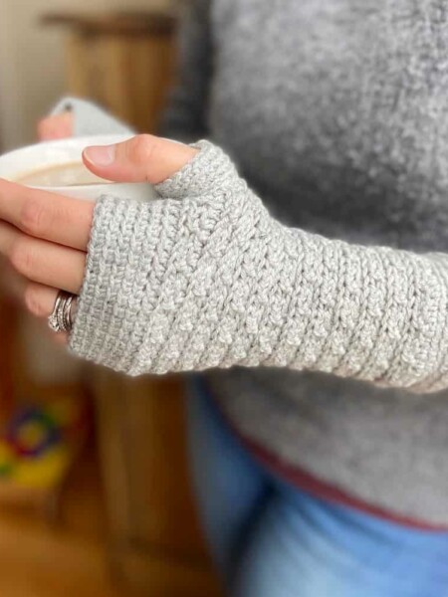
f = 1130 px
shallower of the point at (345, 115) and the silver ring near (62, 312) = the silver ring near (62, 312)
the point at (313, 298) depth value = 52.1cm
estimated depth of the point at (289, 196) = 66.7cm
the point at (51, 297) depth (from camera) = 52.8cm
the silver ring near (62, 312) to the point at (345, 115) straight line = 19.7cm
